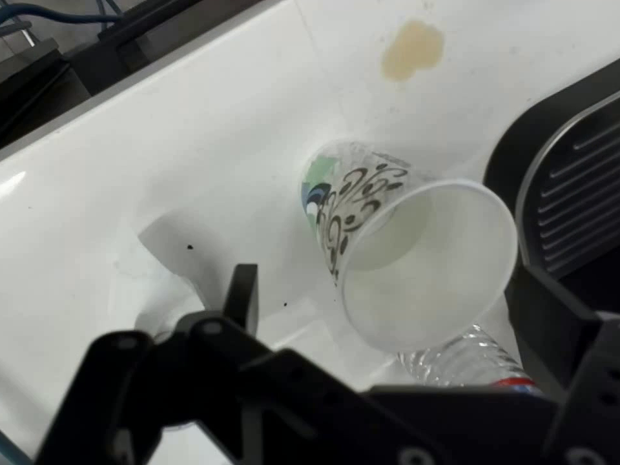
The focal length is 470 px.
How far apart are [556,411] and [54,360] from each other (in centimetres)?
31.0

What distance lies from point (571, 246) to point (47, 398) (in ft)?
1.244

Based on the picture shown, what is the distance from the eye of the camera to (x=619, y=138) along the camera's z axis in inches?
12.24

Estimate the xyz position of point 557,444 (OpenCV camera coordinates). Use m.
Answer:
(0.037, 0.032, 0.073)

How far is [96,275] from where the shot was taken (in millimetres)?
287

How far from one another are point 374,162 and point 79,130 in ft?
0.513

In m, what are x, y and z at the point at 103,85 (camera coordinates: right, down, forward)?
(-0.152, -0.108, 0.343)

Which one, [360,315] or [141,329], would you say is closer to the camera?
[360,315]

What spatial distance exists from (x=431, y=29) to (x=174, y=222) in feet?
0.631

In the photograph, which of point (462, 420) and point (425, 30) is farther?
point (425, 30)

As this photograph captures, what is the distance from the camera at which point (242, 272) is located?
14.6 cm

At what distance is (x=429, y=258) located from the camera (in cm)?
26.9

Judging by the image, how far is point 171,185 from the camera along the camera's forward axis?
27.7 cm

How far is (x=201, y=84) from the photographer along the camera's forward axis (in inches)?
10.11

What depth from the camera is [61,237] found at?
0.888ft

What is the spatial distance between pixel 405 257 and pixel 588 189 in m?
0.142

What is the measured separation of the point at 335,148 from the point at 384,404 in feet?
0.687

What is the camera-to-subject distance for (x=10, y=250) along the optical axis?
0.265 metres

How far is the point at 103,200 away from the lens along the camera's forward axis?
0.268 m

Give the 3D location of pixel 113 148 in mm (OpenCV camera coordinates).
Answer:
(-108, -46, 258)

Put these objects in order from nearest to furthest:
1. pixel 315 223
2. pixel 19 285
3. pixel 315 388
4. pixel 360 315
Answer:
pixel 315 388, pixel 360 315, pixel 315 223, pixel 19 285

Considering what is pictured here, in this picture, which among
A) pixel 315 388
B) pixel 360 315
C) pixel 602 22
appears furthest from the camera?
pixel 602 22
